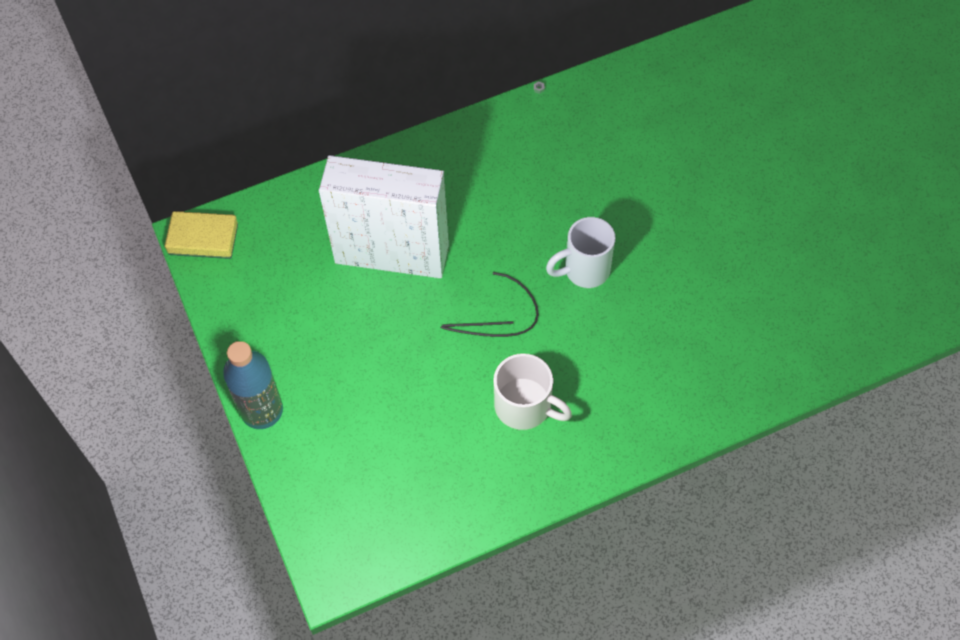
From the viewpoint of this photo, point <163, 352> is 287 centimeters away.
The real-world distance between point <163, 352> and the mug at <588, 243> is approximately 122 centimeters.
Relative to the camera, the sponge at <201, 235> sits at a depth of 202 centimeters.
Measured from the camera, the bottle at <252, 387> is 178 centimeters away.
The estimated depth of the mug at <588, 243> from the camera is 201 centimeters.
A straight line from point <879, 101> to the sponge at <201, 235> would be 109 centimeters long.
